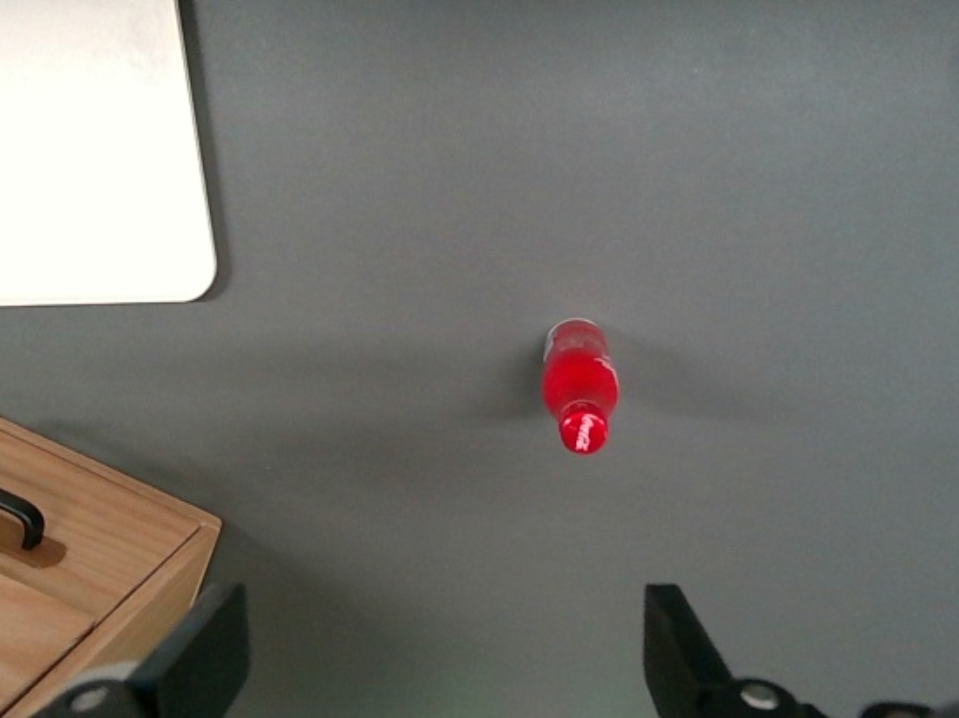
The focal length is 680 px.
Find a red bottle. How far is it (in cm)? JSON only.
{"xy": [579, 381], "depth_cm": 43.2}
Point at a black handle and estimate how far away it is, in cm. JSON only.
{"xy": [14, 505], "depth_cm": 51.0}
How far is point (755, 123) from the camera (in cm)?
50.3
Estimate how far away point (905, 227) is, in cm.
51.3
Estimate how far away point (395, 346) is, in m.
0.58
